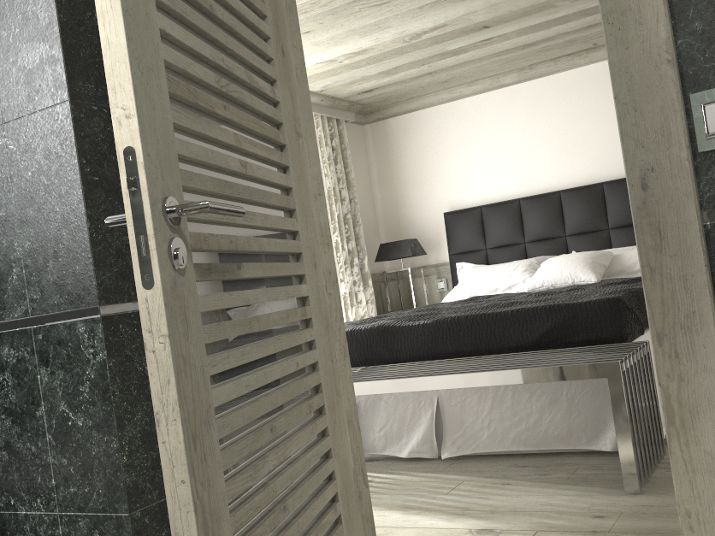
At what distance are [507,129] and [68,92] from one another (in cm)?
540

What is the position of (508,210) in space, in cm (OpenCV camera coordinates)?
(141, -54, 686)

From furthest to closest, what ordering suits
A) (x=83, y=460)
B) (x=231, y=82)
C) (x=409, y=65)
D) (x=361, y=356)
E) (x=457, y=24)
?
1. (x=409, y=65)
2. (x=457, y=24)
3. (x=361, y=356)
4. (x=83, y=460)
5. (x=231, y=82)

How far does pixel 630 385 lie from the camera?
10.3 ft

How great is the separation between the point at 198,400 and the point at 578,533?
1.79m

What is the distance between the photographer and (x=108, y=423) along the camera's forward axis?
2071 mm

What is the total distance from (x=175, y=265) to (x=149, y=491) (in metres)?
0.89

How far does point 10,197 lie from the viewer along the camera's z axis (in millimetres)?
2237

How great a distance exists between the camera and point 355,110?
23.9ft

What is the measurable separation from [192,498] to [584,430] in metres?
2.74

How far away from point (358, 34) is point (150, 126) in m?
4.07

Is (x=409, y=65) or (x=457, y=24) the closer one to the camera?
(x=457, y=24)

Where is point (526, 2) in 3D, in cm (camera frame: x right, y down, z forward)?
(116, -182, 500)

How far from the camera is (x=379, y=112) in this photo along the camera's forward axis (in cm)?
760

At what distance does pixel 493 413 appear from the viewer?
3.99 m

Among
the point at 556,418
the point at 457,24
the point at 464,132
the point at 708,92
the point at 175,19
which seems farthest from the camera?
the point at 464,132

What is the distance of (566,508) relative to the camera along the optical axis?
300cm

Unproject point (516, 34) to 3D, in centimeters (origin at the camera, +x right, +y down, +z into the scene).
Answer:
(123, -182, 569)

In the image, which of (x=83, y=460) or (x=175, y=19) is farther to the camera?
(x=83, y=460)

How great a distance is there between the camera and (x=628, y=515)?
279 centimetres

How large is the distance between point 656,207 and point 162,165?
41.8 inches

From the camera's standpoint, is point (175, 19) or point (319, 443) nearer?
point (175, 19)

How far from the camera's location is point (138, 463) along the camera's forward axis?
2.09 metres
